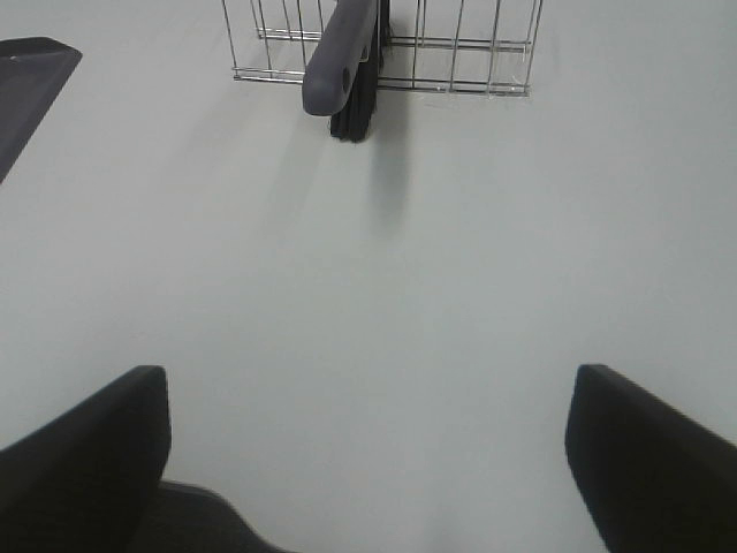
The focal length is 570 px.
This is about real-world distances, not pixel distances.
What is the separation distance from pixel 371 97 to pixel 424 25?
0.164 metres

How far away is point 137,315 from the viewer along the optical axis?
1.348ft

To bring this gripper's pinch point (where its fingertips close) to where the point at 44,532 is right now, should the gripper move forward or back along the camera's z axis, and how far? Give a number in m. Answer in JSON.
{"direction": "back", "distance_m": 0.044}

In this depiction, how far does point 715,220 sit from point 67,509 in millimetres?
494

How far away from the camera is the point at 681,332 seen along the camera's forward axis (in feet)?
1.293

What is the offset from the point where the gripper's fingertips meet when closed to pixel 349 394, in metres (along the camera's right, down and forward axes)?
(-0.013, 0.057, 0.249)

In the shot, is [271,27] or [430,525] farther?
[271,27]

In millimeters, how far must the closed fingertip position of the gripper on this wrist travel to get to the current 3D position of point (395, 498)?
235

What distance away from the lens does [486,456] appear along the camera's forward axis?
0.343 meters

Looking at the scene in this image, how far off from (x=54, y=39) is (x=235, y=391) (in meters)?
0.502

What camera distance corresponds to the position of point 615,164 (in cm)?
50.2

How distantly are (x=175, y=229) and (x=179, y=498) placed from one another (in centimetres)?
21.2

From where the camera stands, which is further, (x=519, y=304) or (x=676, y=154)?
(x=676, y=154)

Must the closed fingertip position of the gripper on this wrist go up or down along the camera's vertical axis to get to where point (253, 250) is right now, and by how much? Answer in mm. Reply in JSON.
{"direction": "up", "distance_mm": 36}

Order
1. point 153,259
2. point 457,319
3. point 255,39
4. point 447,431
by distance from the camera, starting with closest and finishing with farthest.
point 447,431 < point 457,319 < point 153,259 < point 255,39

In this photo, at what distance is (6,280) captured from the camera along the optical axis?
43.3cm

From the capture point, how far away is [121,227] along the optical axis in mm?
465

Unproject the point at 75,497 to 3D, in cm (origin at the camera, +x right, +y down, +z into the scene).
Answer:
(-4.3, 3.5, 8.5)

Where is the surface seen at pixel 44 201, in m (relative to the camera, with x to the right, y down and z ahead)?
(-0.271, -0.046, 0.485)

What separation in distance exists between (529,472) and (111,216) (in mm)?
368

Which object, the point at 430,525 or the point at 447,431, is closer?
the point at 430,525

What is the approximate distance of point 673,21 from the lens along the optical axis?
64.7 centimetres

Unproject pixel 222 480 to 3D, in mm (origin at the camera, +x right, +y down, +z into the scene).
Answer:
(-85, 131, 338)

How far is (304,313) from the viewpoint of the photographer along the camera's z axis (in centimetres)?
40.8

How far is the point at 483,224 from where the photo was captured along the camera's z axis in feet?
1.511

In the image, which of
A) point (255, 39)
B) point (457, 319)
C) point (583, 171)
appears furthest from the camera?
point (255, 39)

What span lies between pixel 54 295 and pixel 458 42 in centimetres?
46.8
